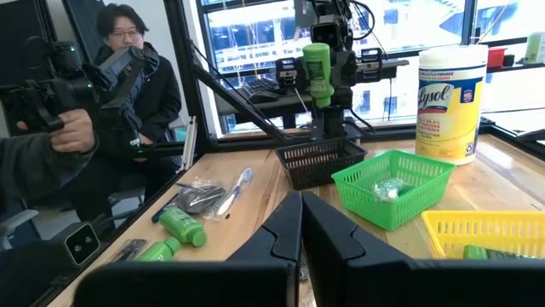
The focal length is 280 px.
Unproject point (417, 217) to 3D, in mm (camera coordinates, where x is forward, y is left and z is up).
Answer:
(386, -196, -88)

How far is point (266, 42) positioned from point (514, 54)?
7.759 feet

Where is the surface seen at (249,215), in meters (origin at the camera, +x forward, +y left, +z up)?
(0.447, 0.046, -0.099)

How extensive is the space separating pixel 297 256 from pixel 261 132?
2.416 ft

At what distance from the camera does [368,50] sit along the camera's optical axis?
18.75 inches

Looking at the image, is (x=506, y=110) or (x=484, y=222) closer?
(x=484, y=222)

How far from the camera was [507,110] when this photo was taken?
311.6 centimetres

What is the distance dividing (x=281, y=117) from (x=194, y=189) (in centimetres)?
59.0

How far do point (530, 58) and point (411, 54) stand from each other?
4.575ft

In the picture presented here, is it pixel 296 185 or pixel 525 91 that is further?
pixel 525 91

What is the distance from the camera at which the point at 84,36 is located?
6.986 ft

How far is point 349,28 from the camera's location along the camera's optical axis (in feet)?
1.672

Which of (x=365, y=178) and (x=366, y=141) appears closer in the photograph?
(x=365, y=178)

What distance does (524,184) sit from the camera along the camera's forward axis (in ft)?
1.414

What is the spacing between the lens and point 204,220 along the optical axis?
0.449 meters

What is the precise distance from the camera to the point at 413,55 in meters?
3.226

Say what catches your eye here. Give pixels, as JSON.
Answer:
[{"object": "person", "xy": [164, 101]}]

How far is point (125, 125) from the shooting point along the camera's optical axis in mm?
788
